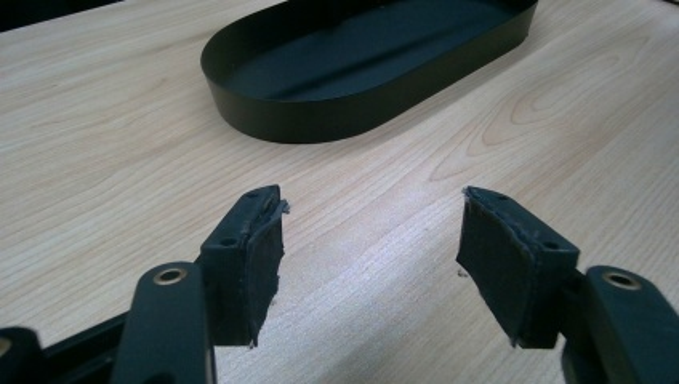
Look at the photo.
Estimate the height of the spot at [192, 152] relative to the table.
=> 0.000 metres
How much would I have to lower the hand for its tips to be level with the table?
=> 0.049 metres
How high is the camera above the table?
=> 0.137 metres
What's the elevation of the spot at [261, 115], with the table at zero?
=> 0.019 metres
